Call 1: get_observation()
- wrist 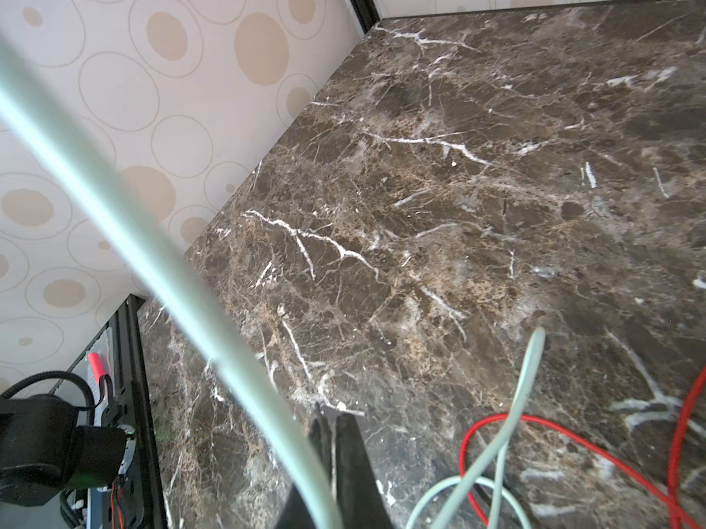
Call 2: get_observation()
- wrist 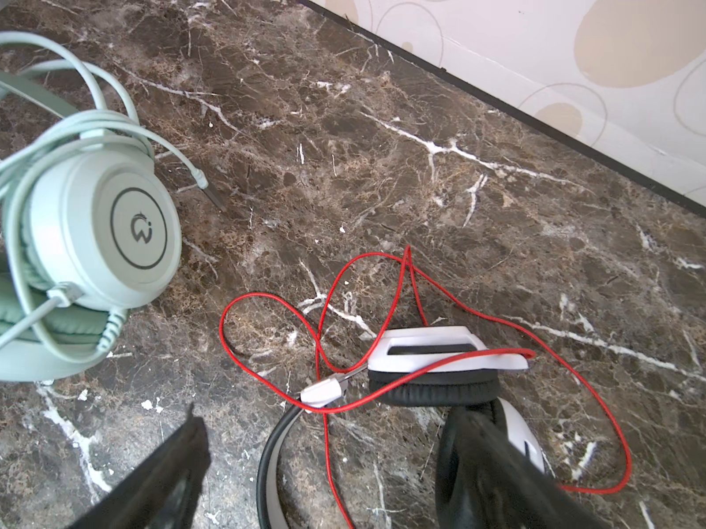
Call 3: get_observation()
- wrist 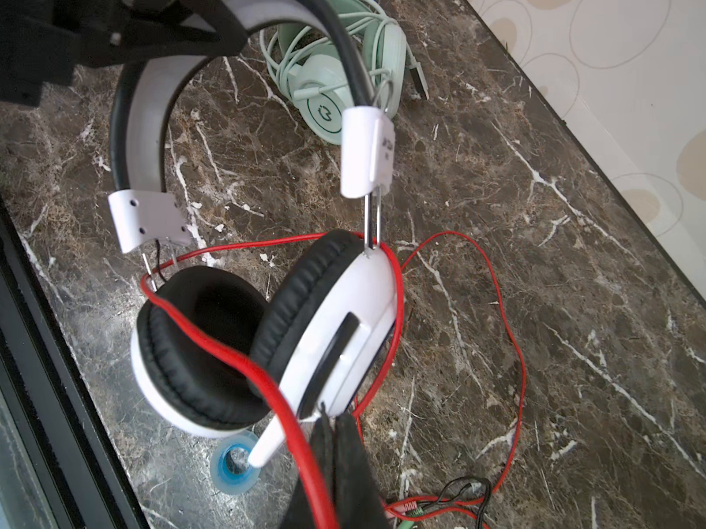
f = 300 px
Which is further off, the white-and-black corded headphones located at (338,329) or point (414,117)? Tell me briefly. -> point (414,117)
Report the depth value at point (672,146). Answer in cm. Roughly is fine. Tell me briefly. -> It's about 43cm away.
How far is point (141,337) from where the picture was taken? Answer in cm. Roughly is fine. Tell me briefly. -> The camera is 14cm from point (141,337).
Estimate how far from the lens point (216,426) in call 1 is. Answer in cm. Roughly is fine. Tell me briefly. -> About 34cm from the camera.
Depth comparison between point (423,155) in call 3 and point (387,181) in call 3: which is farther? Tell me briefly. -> Point (423,155) in call 3 is further away.
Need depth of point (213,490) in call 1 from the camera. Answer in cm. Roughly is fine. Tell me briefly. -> Maybe 30cm.
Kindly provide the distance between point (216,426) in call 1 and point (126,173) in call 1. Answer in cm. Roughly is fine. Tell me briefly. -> About 43cm.
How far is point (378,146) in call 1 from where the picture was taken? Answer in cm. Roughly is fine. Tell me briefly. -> I'd estimate 41cm.
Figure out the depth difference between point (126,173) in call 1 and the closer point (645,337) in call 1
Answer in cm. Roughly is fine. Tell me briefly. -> About 29cm further away.
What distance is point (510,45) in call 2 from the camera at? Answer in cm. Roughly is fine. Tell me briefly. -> I'd estimate 37cm.
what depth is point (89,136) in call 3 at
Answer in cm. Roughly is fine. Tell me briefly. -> It's about 34cm away.
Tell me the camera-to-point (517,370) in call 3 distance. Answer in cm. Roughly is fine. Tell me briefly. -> 38cm, roughly.
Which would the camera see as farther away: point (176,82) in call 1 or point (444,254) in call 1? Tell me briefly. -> Point (176,82) in call 1 is further away.
